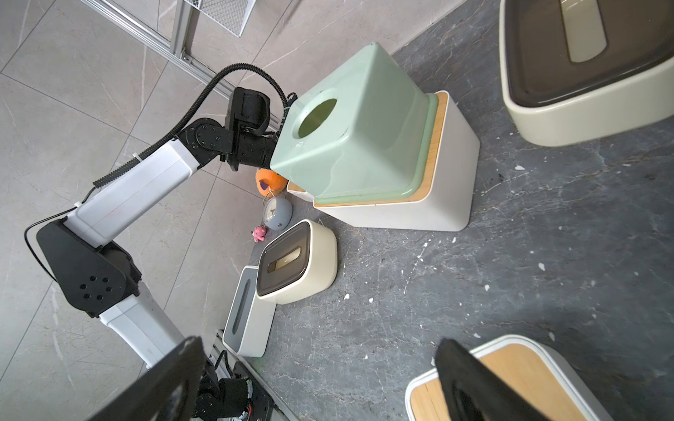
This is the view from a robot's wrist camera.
[request] In terms of distance from the camera, does the surface at 411,344 exceed the surface at 218,275?
[reply] No.
[request] Would you say the surface at 47,37 or the surface at 360,311 is farther from the camera?
[reply] The surface at 47,37.
[request] distance camera the surface at 595,243
[reply] 8.6 in.
[request] Find the distance between the surface at 180,400 and the camera.
[reply] 3.0 in.
[request] depth from camera for the surface at 600,285
[reply] 8.2 in.
[request] Can you measure the surface at 360,311 to the surface at 180,400?
[reply] 12.7 in.
